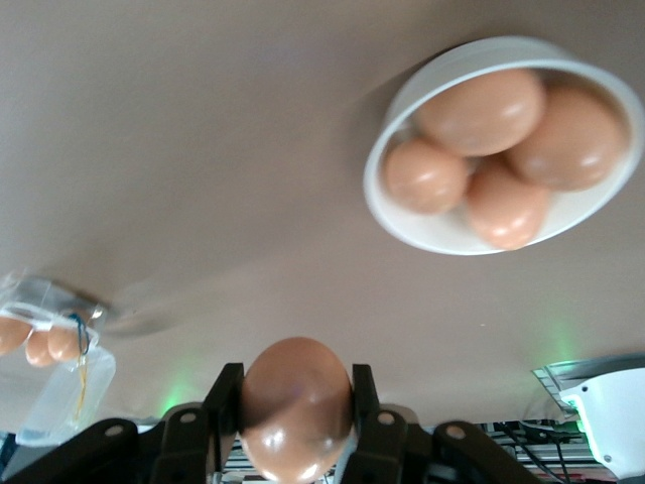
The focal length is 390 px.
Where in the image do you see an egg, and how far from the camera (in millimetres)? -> (295, 407), 128 mm
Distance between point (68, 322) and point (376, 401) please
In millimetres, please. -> 403 mm.
